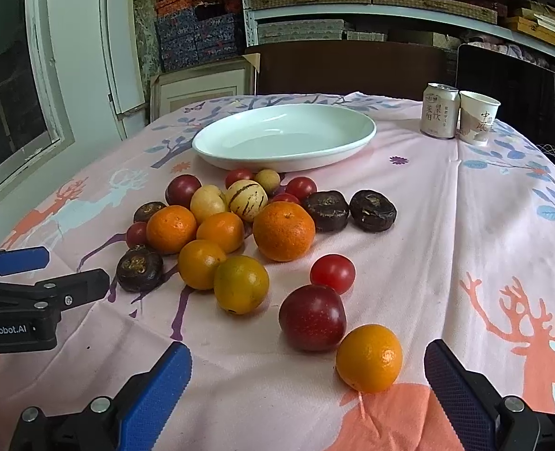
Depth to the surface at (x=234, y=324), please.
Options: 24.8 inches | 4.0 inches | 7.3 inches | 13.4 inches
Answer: 7.3 inches
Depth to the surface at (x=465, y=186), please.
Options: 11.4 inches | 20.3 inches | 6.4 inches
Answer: 11.4 inches
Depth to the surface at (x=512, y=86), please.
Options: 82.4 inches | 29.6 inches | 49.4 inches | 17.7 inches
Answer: 29.6 inches
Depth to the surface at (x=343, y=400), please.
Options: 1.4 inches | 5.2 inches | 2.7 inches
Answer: 5.2 inches
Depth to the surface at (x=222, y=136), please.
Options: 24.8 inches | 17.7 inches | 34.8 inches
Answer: 17.7 inches
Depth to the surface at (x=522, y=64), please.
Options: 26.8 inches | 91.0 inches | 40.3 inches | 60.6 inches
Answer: 26.8 inches
